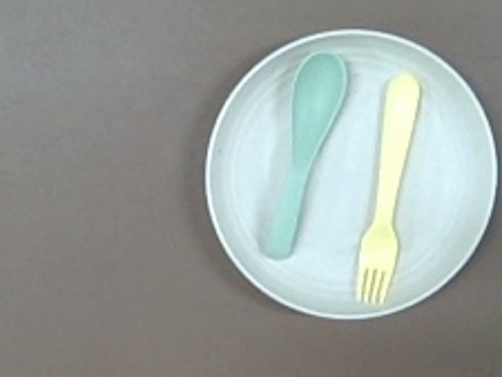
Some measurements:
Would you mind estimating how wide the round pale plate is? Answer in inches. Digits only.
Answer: 7.9
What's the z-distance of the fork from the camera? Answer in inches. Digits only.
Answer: 23.5
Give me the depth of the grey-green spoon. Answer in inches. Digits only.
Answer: 23.4
